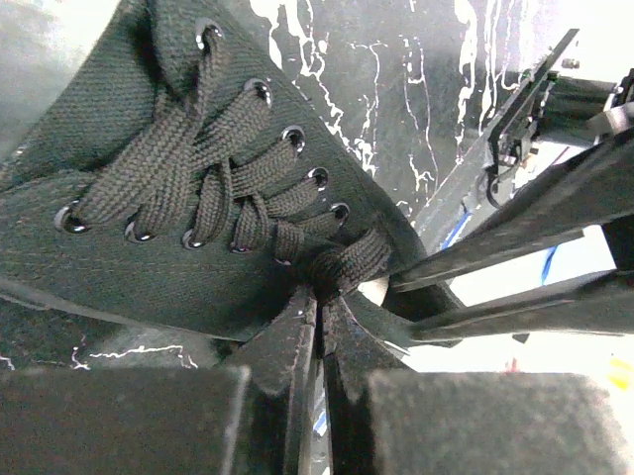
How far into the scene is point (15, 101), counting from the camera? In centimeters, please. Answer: 7.2 centimeters
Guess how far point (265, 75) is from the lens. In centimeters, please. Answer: 10.6 centimeters
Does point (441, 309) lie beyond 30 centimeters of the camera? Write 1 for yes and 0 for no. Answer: 0
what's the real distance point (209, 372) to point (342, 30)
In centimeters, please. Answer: 18.3 centimeters
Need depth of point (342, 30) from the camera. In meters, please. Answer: 0.185 meters
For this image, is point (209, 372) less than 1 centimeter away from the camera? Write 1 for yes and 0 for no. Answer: 0
